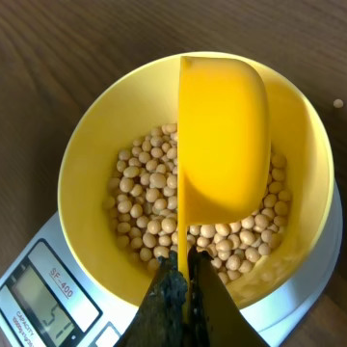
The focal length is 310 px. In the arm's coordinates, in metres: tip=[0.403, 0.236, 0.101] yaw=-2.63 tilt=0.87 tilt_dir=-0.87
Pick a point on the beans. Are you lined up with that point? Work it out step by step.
Beans: at (146, 206)
Spot straight below the gripper: (214, 300)
Offset right in the image ≈ -0.029 m
Offset up in the image ≈ 0.045 m
Image right, in the arm's axes = (cos(yaw), sin(yaw)) = (cos(-2.63), sin(-2.63)) = (-0.872, -0.490)
Image up, in the arm's axes = (-sin(yaw), cos(yaw)) = (0.490, -0.872)
Move = offset right × image right + offset up × image up = -0.029 × (-0.872, -0.490) + 0.045 × (0.490, -0.872) = (0.047, -0.025) m
New position = tip + move = (0.403, 0.236) + (0.047, -0.025) = (0.450, 0.211) m
Distance to move = √(0.047² + (-0.025)²) = 0.053 m
Lined up (within 0.02 m)? 0.053 ≥ 0.02, so no
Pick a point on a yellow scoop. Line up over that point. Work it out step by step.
Yellow scoop: at (222, 136)
Spot straight below the gripper: (214, 300)
Offset right in the image ≈ 0.017 m
Offset up in the image ≈ 0.041 m
Image right, in the arm's axes = (cos(yaw), sin(yaw)) = (cos(-2.63), sin(-2.63)) = (-0.872, -0.490)
Image up, in the arm's axes = (-sin(yaw), cos(yaw)) = (0.490, -0.872)
Move = offset right × image right + offset up × image up = 0.017 × (-0.872, -0.490) + 0.041 × (0.490, -0.872) = (0.005, -0.044) m
New position = tip + move = (0.403, 0.236) + (0.005, -0.044) = (0.408, 0.192) m
Distance to move = √(0.005² + (-0.044)²) = 0.044 m
Lined up before moving (within 0.02 m)? 0.044 ≥ 0.02, so no
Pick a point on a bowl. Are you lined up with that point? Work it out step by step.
Bowl: at (88, 174)
Spot straight below the gripper: (214, 300)
Offset right in the image ≈ -0.055 m
Offset up in the image ≈ 0.059 m
Image right, in the arm's axes = (cos(yaw), sin(yaw)) = (cos(-2.63), sin(-2.63)) = (-0.872, -0.490)
Image up, in the arm's axes = (-sin(yaw), cos(yaw)) = (0.490, -0.872)
Move = offset right × image right + offset up × image up = -0.055 × (-0.872, -0.490) + 0.059 × (0.490, -0.872) = (0.077, -0.024) m
New position = tip + move = (0.403, 0.236) + (0.077, -0.024) = (0.480, 0.212) m
Distance to move = √(0.077² + (-0.024)²) = 0.081 m
Lined up (within 0.02 m)? 0.081 ≥ 0.02, so no
